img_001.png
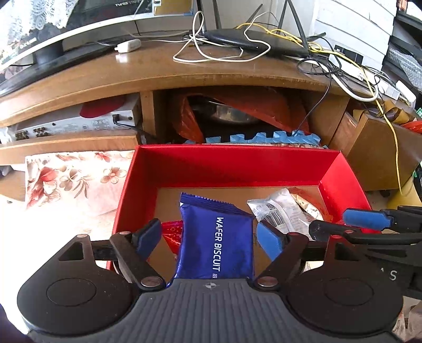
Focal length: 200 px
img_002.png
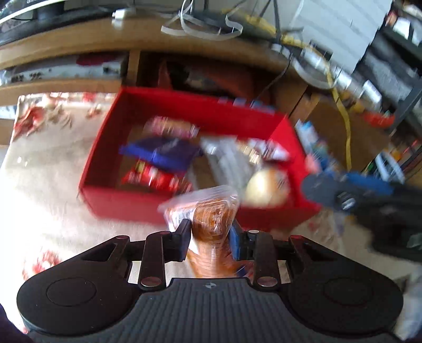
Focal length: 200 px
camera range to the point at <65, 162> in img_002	227 mm
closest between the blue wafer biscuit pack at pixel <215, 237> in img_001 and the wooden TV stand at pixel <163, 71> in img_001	the blue wafer biscuit pack
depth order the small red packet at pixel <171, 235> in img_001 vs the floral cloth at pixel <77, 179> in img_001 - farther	the floral cloth
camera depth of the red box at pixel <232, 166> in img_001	253 mm
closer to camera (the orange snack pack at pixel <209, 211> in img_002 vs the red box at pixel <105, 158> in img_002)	the orange snack pack
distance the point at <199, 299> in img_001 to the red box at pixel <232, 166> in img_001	211 mm
